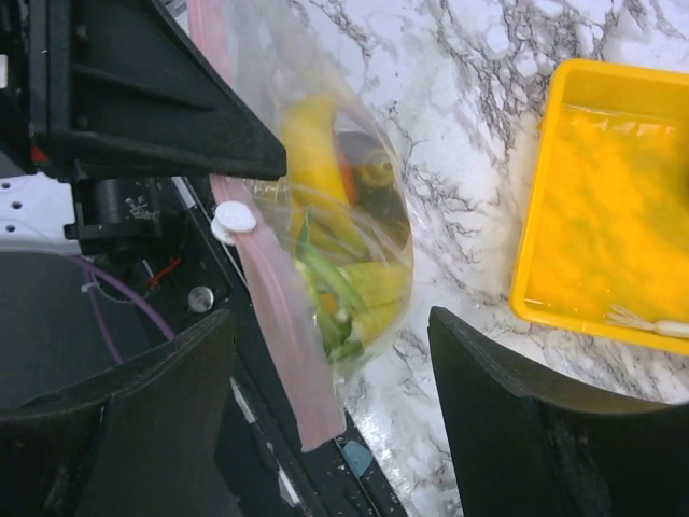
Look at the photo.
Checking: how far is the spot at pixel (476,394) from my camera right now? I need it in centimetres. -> ~8.9 centimetres.
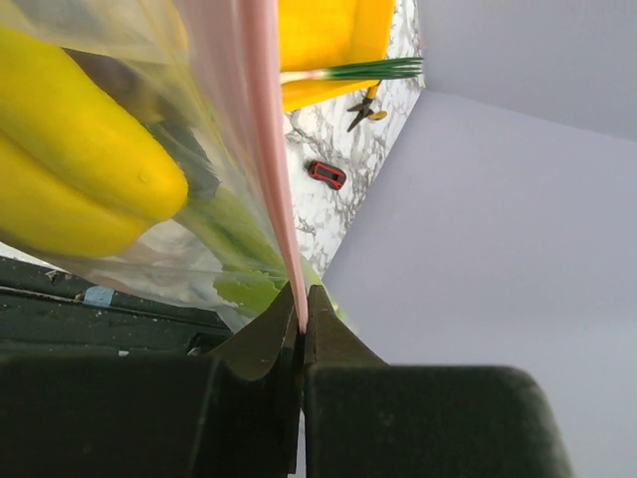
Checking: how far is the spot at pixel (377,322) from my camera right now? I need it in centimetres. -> ~90.9 centimetres.
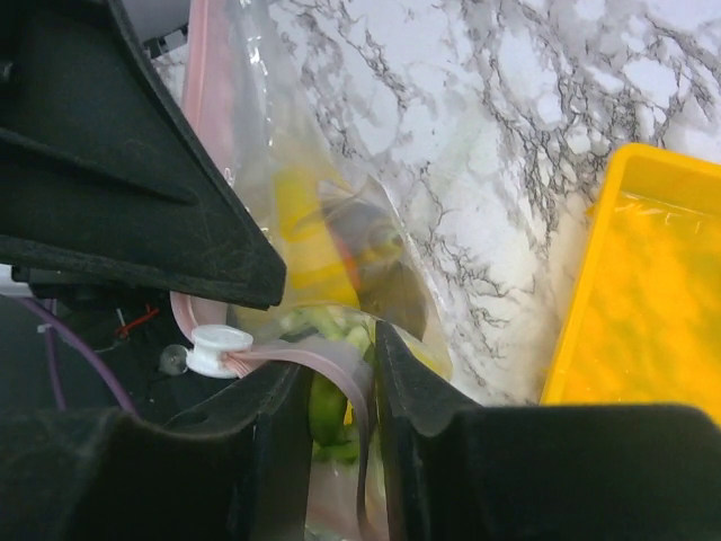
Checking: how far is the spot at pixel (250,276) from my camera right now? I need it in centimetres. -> ~12.7 centimetres.
